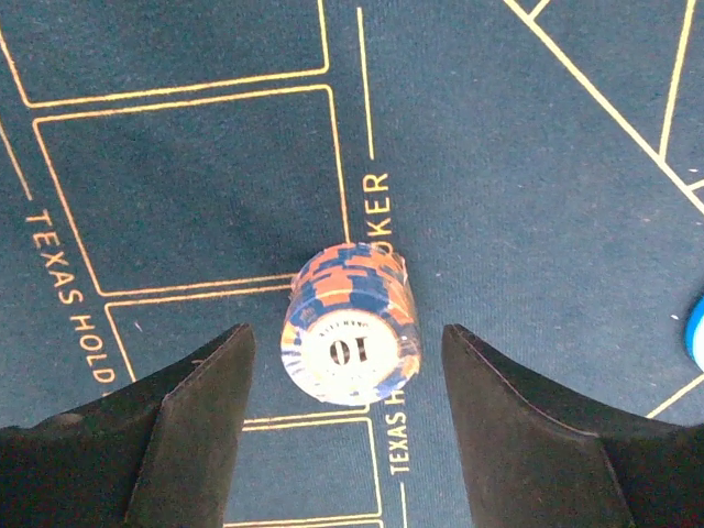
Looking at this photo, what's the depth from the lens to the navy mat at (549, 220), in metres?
0.152 m
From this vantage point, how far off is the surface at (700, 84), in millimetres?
134 mm
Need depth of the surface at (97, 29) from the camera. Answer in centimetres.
12.9 cm
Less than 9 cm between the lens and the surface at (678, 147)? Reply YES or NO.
NO
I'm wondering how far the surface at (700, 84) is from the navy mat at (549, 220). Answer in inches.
2.2 in
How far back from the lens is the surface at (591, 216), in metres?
0.151 m
